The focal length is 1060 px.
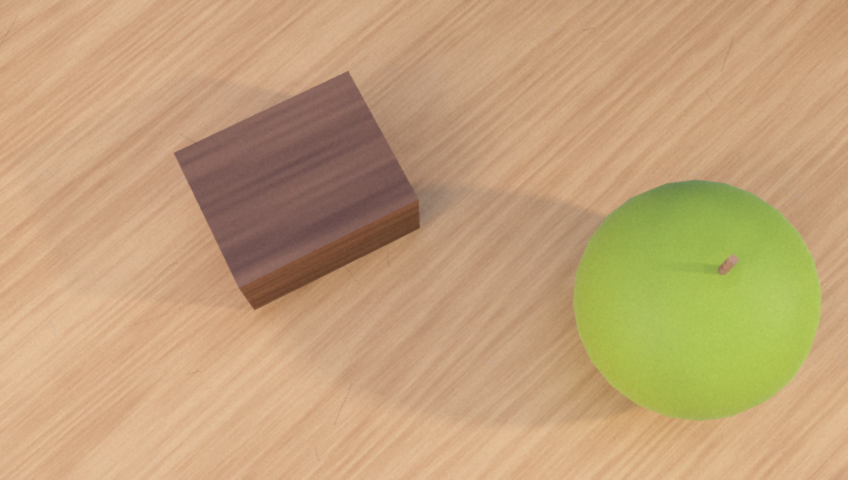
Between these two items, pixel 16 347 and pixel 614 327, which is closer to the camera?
pixel 614 327

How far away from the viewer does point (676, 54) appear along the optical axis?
357mm

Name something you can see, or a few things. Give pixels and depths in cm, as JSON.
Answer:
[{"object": "block", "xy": [300, 190], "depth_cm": 31.4}]

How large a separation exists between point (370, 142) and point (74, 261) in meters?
0.10

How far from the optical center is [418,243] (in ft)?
1.11

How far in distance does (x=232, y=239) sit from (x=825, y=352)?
18.5cm

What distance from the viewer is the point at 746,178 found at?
34.4 cm

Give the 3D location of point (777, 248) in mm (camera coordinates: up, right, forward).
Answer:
(-2, 92, 275)

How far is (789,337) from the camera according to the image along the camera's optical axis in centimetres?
27.3

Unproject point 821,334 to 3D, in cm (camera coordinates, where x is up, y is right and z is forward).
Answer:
(-2.9, 12.4, 32.8)

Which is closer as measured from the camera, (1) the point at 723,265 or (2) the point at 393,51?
(1) the point at 723,265

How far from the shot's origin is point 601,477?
12.45 inches

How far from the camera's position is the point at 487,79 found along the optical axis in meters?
0.35

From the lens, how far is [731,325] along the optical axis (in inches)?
10.55

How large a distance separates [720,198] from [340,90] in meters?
0.12

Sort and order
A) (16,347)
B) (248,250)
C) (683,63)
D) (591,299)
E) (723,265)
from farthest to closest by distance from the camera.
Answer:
1. (683,63)
2. (16,347)
3. (248,250)
4. (591,299)
5. (723,265)

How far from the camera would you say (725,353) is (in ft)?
0.88
